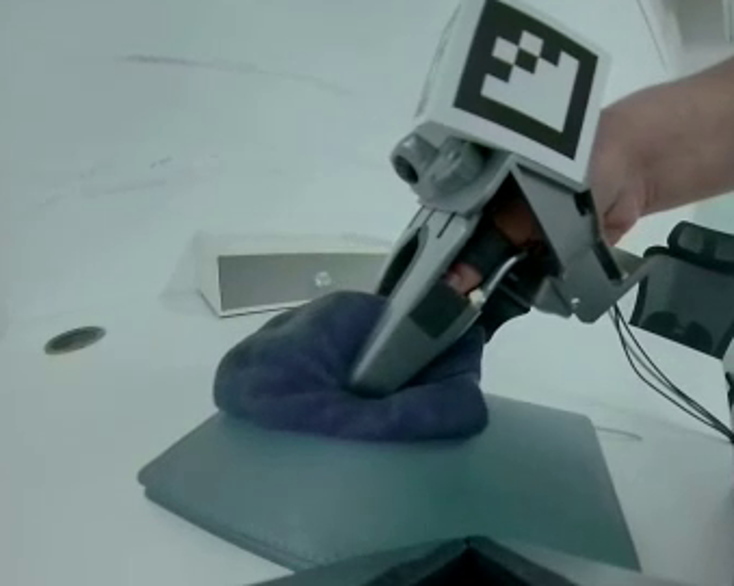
Does the camera see the cloth @ <323, 385> from a shorter distance than the point at <243, 325>? Reply YES or NO. It may not be in the frame, in which case answer none.
Answer:
YES
Depth estimate for the notebook @ <416, 494>, please. (Unit: inches) No need to be exact. Don't use digits. It may not be in the frame, in which case answer none.
Answer:
five inches
